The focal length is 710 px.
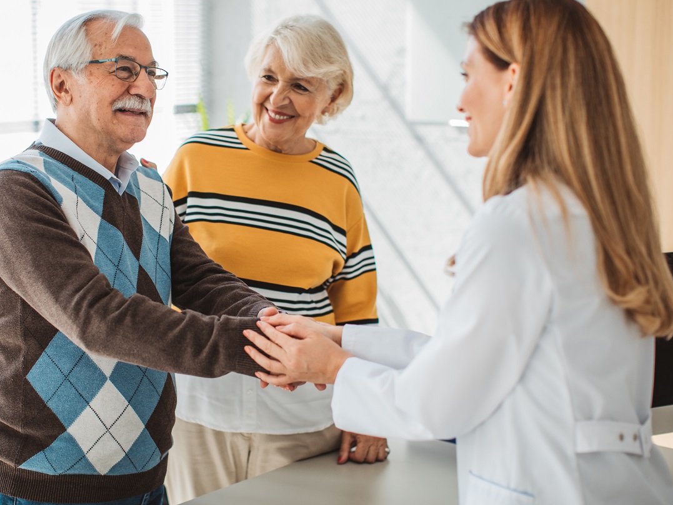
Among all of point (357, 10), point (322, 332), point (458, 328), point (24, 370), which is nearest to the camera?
point (458, 328)

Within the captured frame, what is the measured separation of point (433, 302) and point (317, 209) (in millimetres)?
2457

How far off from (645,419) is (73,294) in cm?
101

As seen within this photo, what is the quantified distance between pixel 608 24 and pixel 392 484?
71.8 inches

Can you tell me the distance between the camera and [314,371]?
1.45 meters

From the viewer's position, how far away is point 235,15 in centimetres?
532

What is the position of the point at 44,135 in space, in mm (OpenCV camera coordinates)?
(-616, -246, 1503)

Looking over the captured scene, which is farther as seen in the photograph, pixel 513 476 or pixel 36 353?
pixel 36 353

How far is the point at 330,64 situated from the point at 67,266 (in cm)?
110

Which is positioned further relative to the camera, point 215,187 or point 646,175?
point 215,187

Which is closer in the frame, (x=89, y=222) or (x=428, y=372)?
(x=428, y=372)

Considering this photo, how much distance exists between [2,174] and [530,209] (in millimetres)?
963

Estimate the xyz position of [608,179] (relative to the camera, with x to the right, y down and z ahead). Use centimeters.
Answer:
(41, -11, 108)

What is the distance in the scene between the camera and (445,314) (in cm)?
108

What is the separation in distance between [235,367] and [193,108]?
4183mm

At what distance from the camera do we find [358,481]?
69.2 inches

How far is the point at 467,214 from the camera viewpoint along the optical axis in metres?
4.19

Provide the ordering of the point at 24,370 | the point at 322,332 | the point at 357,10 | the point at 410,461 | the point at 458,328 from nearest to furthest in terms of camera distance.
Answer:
the point at 458,328 → the point at 24,370 → the point at 322,332 → the point at 410,461 → the point at 357,10

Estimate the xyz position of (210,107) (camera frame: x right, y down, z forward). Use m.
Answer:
(-0.98, -1.13, 5.56)

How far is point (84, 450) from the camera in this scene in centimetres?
137

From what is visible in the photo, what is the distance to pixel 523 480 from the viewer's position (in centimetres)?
105

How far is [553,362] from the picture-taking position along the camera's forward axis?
1.04m

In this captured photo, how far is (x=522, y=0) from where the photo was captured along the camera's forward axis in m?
1.16
